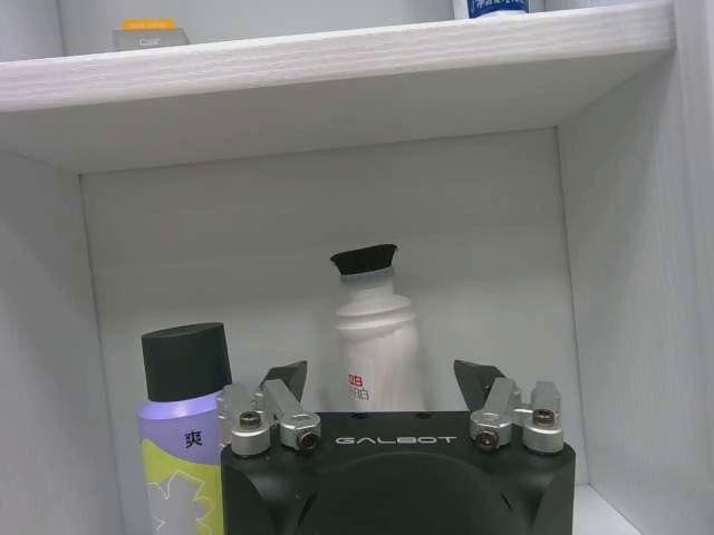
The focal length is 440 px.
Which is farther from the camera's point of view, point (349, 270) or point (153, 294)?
point (153, 294)

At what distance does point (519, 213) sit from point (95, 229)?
0.239 meters

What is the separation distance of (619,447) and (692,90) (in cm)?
16.1

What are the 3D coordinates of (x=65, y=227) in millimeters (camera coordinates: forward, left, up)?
(226, 153, 24)

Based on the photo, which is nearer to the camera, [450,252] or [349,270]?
[349,270]

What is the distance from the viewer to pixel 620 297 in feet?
0.651

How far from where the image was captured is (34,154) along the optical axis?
0.199 m

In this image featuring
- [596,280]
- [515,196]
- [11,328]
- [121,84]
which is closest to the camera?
[121,84]

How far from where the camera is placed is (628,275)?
19.1cm

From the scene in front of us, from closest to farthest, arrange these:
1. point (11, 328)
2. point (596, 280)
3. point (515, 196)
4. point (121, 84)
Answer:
point (121, 84), point (11, 328), point (596, 280), point (515, 196)

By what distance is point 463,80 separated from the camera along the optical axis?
0.166m

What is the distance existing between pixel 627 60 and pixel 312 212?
0.158m

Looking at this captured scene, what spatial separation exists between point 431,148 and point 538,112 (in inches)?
2.28

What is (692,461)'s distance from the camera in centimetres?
16.3

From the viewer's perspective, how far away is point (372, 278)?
202 millimetres

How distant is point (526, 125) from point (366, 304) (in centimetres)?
13.3

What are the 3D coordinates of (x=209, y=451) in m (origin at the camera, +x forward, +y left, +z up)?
(0.175, 0.060, -0.072)

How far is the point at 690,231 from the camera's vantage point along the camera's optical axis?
0.152m

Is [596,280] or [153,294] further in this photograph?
[153,294]

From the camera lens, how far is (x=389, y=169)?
246 millimetres

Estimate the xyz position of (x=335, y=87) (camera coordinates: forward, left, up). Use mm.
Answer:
(160, 9, 68)

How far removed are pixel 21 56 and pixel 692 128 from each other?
28.2cm

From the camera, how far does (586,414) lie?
24.1cm
